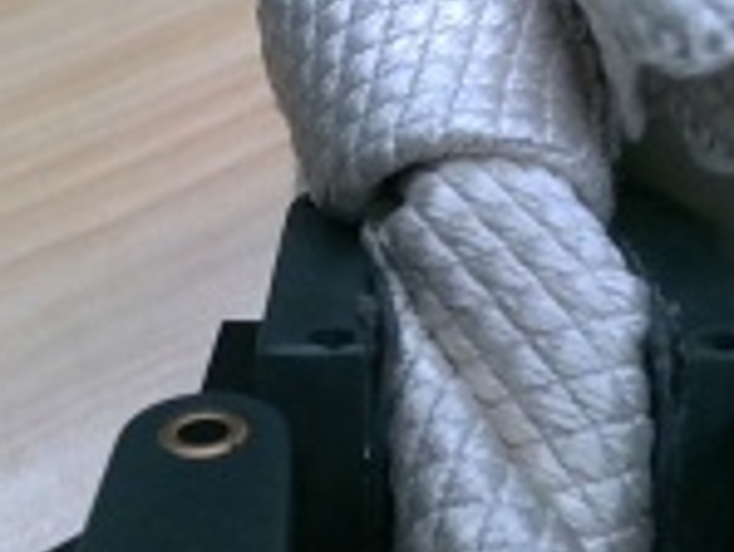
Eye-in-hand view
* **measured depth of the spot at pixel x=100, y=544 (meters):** 0.06
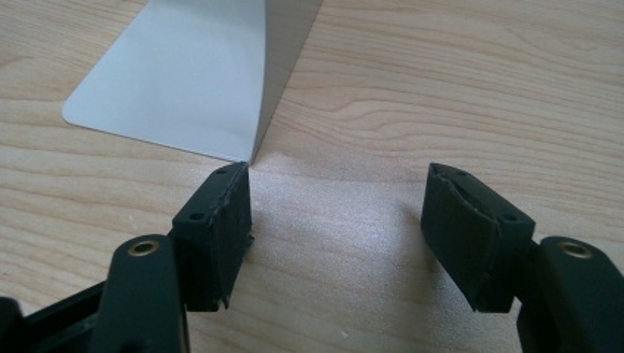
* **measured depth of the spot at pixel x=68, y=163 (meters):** 0.12
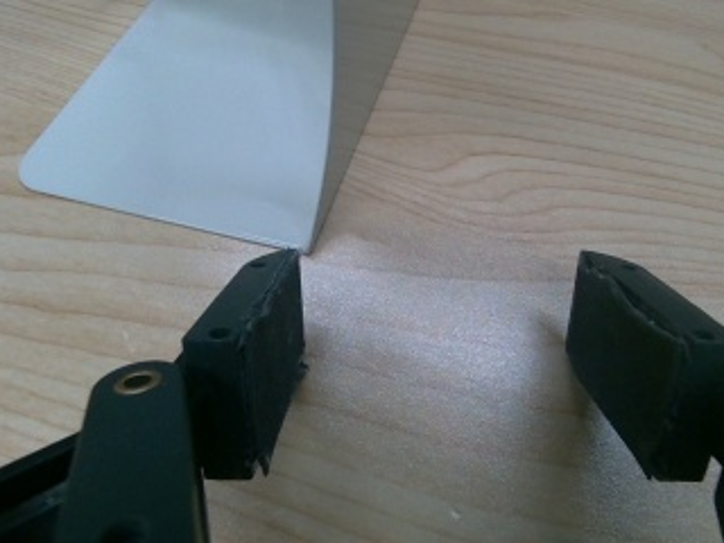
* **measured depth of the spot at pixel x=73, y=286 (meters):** 0.12
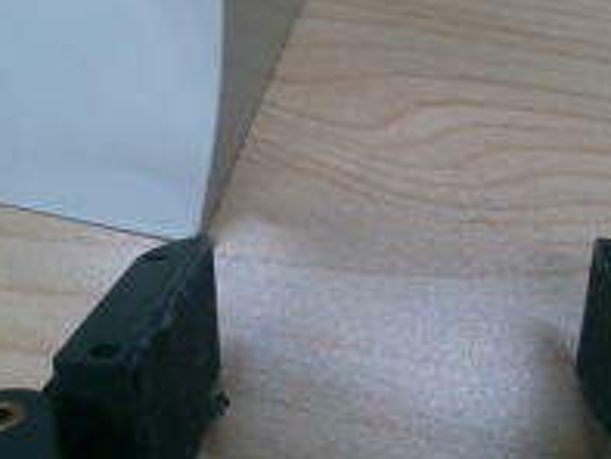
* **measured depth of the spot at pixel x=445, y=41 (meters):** 0.14
